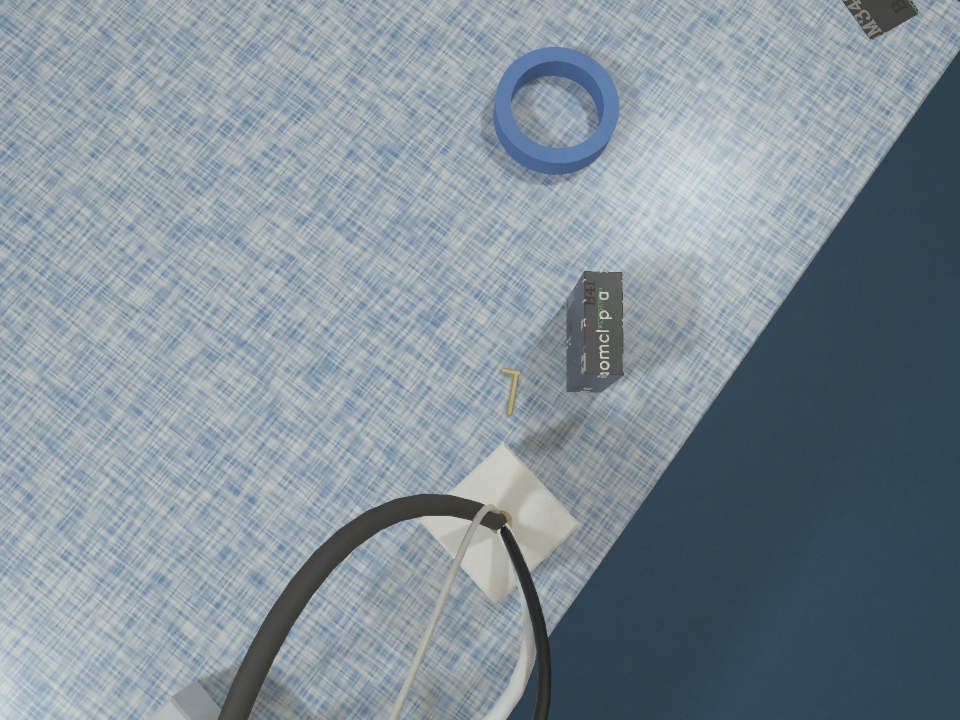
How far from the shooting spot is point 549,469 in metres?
0.67

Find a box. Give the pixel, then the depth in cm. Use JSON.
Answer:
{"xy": [595, 332], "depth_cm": 60.6}

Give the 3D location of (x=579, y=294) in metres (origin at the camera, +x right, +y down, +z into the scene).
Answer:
(0.073, -0.048, 0.631)

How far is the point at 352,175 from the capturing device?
0.71 m

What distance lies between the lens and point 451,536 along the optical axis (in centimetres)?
56.8

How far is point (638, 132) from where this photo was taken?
2.384ft

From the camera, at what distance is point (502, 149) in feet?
2.35

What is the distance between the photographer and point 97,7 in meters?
0.72

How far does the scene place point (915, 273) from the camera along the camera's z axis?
4.538ft

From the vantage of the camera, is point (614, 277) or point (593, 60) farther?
point (593, 60)

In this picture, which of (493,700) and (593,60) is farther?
(593,60)

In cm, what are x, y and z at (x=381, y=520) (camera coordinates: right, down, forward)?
(-5.0, 8.2, 44.1)

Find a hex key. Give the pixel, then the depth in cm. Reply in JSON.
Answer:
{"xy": [512, 389], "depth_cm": 67.8}

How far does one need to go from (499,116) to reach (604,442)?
27.4 cm

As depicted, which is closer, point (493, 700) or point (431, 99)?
point (493, 700)

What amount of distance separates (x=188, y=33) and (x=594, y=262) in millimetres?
389

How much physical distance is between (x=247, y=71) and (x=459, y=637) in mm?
487

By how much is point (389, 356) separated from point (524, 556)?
0.689 ft

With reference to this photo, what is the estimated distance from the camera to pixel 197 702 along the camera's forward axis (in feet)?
1.97
